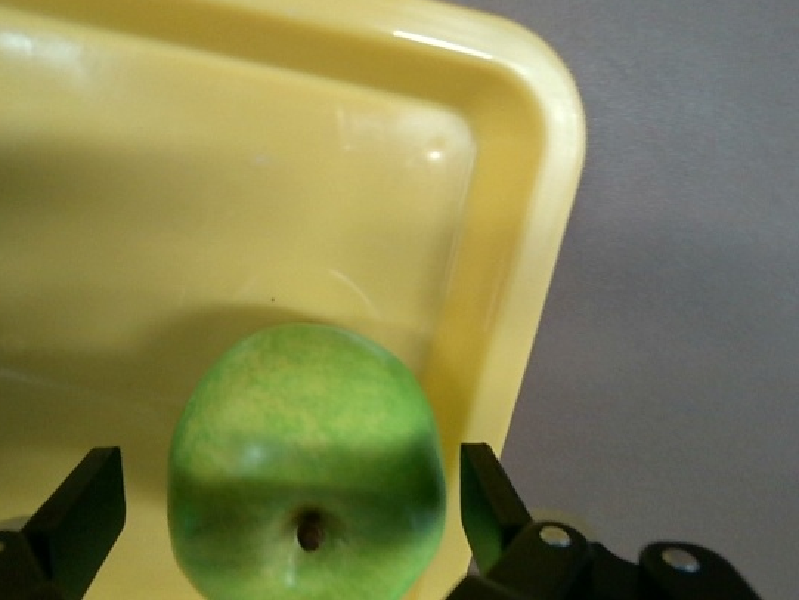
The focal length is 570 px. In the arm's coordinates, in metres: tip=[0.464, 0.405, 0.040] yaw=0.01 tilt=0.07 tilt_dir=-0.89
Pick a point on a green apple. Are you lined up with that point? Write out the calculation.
Green apple: at (307, 481)
Going straight down, the gripper lands at: (292, 455)
Error right in the image: about 0.004 m
Error up in the image: about 0.009 m, ignoring height (the point only appears below the landing spot because of the viewpoint)
Image right, in the arm's axes = (cos(yaw), sin(yaw)) = (cos(0.01), sin(0.01)) = (1.000, 0.010)
Image up, in the arm's axes = (-sin(yaw), cos(yaw)) = (-0.010, 1.000)
Move = error right * image right + error up * image up = 0.004 * (1.000, 0.010) + 0.009 * (-0.010, 1.000) = (0.004, 0.009) m
Goal = tip + move = (0.464, 0.405) + (0.004, 0.009) = (0.468, 0.414) m
Distance to move = sqrt(0.004^2 + 0.009^2) = 0.010 m
Lined up (within 0.02 m)? 0.010 < 0.02, so yes
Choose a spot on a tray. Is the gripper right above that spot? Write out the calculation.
Tray: at (143, 148)
Going straight down, the gripper lands at: (292, 455)
Error right in the image: about -0.046 m
Error up in the image: about 0.087 m
Image right, in the arm's axes = (cos(yaw), sin(yaw)) = (cos(0.01), sin(0.01)) = (1.000, 0.010)
Image up, in the arm's axes = (-sin(yaw), cos(yaw)) = (-0.010, 1.000)
Move = error right * image right + error up * image up = -0.046 * (1.000, 0.010) + 0.087 * (-0.010, 1.000) = (-0.047, 0.087) m
Goal = tip + move = (0.464, 0.405) + (-0.047, 0.087) = (0.417, 0.492) m
Distance to move = sqrt((-0.047)^2 + 0.087^2) = 0.099 m
Lined up (within 0.02 m)? 0.099 >= 0.02, so no
